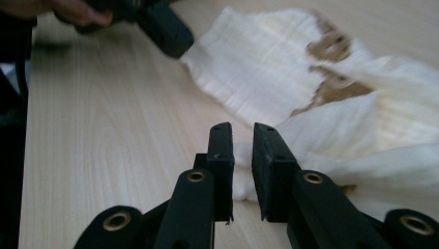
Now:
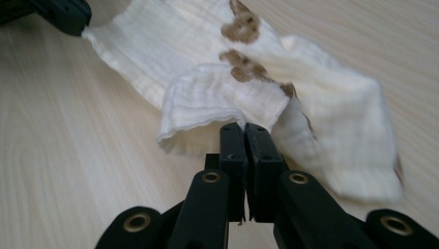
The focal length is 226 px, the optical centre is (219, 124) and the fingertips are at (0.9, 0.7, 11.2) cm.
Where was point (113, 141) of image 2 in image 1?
[194, 147]
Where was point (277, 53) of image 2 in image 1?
[373, 71]
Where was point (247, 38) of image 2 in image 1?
[336, 57]
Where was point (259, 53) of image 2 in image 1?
[350, 71]
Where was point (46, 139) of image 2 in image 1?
[129, 138]
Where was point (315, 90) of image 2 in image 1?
[423, 111]
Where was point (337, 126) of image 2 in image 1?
out of view
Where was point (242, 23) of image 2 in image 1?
[331, 42]
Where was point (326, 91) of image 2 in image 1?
[435, 112]
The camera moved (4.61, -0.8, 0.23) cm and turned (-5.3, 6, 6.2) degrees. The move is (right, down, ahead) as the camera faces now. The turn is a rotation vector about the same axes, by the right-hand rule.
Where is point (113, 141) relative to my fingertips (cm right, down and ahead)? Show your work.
Same point in image 1: (194, 147)
Lens distortion: small
Corrected for the turn = (194, 147) rotated by (5.3, -6, -6.2) degrees = (171, 130)
Shift in x = 171 - 113 = 58 px
Pixels from centre = 171 - 219 = -48 px
Depth = (focal length · move right - pixels from centre · move ahead) / shift = (226 · 4.61 - (-48) · 0.23) / 58 = (1041.86 - (-11.04)) / 58 = 1052.9 / 58 = 18.2 cm
Right of the camera = (x - centre x) · depth / focal length = (113 - 219) · 18.2 / 226 = -8.5 cm
Down from the camera = (y - centre y) · depth / focal length = (141 - 124) · 18.2 / 226 = 1.4 cm
Offset = (right, down, depth) - fingertips = (-8.5, 1.4, 18.2) - (0.9, 0.7, 11.2) = (-9.4, 0.7, 7.0) cm
If I closed now, would that point be between the fingertips? no
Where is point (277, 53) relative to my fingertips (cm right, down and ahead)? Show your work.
Same point in image 1: (373, 71)
Lens distortion: small
Corrected for the turn = (373, 71) rotated by (5.3, -6, -6.2) degrees = (337, 38)
Shift in x = 337 - 277 = 60 px
Pixels from centre = 337 - 219 = 118 px
Depth = (focal length · move right - pixels from centre · move ahead) / shift = (226 · 4.61 - 118 · 0.23) / 60 = (1041.86 - 27.14) / 60 = 1014.72 / 60 = 16.9 cm
Right of the camera = (x - centre x) · depth / focal length = (277 - 219) · 16.9 / 226 = 4.3 cm
Down from the camera = (y - centre y) · depth / focal length = (53 - 124) · 16.9 / 226 = -5.3 cm
Offset = (right, down, depth) - fingertips = (4.3, -5.3, 16.9) - (0.9, 0.7, 11.2) = (3.4, -6.0, 5.7) cm
If I closed now, would that point be between the fingertips? no
